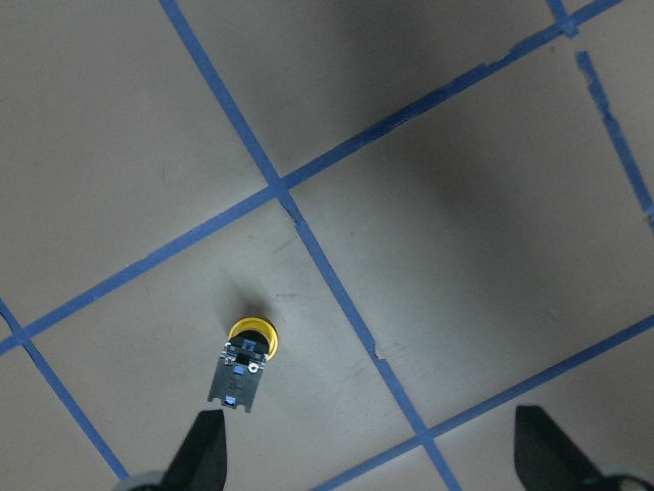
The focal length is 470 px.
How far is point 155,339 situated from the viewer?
0.380 meters

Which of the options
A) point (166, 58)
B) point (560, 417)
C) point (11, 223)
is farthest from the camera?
point (560, 417)

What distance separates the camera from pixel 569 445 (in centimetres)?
11.9

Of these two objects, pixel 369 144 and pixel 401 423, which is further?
pixel 401 423

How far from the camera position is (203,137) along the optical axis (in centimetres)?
35.0

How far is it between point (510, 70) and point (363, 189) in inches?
5.36

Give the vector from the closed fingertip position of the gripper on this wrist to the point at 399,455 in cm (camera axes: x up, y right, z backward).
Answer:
(-11.9, 4.6, -24.2)

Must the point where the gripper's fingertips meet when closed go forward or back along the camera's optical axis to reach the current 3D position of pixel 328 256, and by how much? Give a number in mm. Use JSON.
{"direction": "forward", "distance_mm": 209}

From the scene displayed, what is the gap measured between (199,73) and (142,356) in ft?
0.739

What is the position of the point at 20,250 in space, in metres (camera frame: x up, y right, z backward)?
(-0.002, -0.239, -0.366)

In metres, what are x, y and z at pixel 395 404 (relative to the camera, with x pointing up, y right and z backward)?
(-0.130, 0.055, -0.393)

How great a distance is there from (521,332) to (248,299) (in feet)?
0.723

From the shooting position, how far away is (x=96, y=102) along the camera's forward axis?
345mm

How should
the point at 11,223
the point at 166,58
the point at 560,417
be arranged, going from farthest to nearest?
the point at 560,417, the point at 11,223, the point at 166,58

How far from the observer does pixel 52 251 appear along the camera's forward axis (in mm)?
366

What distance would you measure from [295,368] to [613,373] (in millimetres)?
261

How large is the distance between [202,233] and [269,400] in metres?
0.147

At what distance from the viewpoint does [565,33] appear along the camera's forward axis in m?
0.339

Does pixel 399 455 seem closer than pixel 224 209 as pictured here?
No

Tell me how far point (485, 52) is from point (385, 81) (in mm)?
74

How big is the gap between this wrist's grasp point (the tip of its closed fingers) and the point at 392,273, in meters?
0.218

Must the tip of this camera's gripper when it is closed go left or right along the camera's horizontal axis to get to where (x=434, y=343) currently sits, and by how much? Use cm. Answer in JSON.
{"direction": "right", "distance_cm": 7.2}

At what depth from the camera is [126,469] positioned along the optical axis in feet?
1.321

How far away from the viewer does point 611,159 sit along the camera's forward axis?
35.6 cm

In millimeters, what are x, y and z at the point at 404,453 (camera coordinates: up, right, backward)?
(-175, 63, -402)

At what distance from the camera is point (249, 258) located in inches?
14.51

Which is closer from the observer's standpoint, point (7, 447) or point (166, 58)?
point (166, 58)
